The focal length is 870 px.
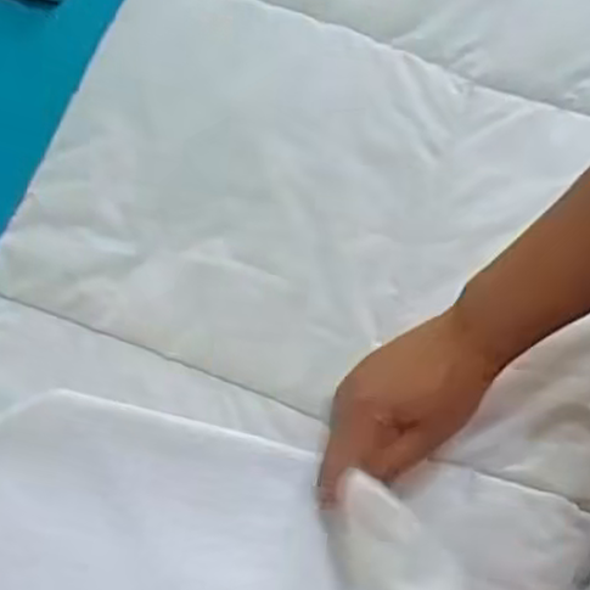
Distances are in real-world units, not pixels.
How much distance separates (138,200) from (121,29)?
0.13 metres

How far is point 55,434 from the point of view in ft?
1.75

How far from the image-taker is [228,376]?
0.59m

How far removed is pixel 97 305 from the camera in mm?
595

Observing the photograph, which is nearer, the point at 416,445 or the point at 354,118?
the point at 416,445

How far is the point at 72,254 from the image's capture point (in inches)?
23.82

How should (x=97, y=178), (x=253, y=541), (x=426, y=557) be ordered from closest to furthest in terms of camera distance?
(x=426, y=557) → (x=253, y=541) → (x=97, y=178)

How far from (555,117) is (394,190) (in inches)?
5.28

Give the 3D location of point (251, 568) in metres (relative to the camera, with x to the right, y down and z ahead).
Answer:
(-0.027, 0.171, 0.522)

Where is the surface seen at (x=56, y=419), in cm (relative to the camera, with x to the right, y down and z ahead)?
(-15.0, 7.9, 53.8)

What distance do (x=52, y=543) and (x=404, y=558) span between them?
0.21 meters

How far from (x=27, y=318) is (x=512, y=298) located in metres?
0.32

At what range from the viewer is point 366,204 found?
611 mm

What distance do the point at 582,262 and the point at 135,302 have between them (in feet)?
0.96

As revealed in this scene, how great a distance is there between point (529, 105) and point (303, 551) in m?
0.36

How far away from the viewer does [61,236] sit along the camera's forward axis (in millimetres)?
609

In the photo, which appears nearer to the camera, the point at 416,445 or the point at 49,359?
the point at 416,445

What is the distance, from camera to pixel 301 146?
2.046ft

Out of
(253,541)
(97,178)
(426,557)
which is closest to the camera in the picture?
(426,557)

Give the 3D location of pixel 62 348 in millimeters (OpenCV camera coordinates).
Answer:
(-157, 37, 583)

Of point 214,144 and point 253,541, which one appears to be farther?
point 214,144

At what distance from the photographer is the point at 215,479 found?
1.781 ft

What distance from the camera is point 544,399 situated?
1.850 feet
